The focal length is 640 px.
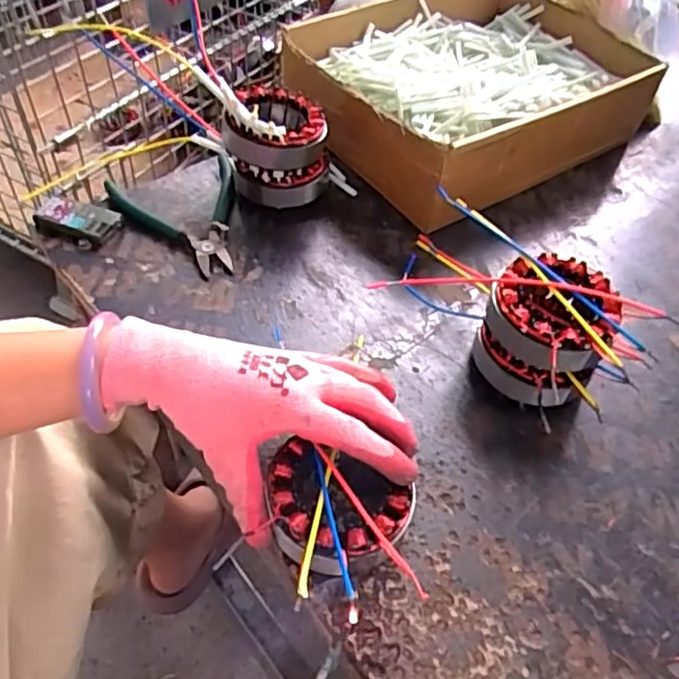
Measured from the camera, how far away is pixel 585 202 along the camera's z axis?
2.047 ft

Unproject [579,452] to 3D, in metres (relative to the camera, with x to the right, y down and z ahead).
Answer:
(0.165, 0.078, 0.440)

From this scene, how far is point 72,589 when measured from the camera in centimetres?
43.5

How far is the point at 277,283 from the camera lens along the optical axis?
523 mm

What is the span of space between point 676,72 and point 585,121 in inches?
14.02

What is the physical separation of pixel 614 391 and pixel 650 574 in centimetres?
13.8

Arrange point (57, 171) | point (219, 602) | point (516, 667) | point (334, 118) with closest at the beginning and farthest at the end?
point (516, 667) → point (334, 118) → point (219, 602) → point (57, 171)

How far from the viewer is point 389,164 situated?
1.857 feet

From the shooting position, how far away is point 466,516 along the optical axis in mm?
407

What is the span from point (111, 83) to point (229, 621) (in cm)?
85.9

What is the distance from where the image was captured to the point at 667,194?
651 mm

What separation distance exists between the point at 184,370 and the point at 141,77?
0.882 metres

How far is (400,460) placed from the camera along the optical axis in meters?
0.361

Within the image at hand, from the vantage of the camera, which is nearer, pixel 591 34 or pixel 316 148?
pixel 316 148

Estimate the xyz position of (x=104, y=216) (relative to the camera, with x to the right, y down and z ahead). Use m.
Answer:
(-0.202, -0.106, 0.550)

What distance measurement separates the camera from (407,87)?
1.855ft

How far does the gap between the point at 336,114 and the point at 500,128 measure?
15.0cm

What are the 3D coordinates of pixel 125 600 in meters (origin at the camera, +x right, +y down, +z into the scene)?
(-0.299, 0.365, 0.892)

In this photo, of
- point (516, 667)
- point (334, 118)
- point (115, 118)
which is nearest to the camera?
point (516, 667)

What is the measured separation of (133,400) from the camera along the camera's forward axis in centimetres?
36.0

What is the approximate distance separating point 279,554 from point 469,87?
436mm

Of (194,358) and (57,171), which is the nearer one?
(194,358)

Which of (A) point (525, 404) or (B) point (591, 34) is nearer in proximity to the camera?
(A) point (525, 404)
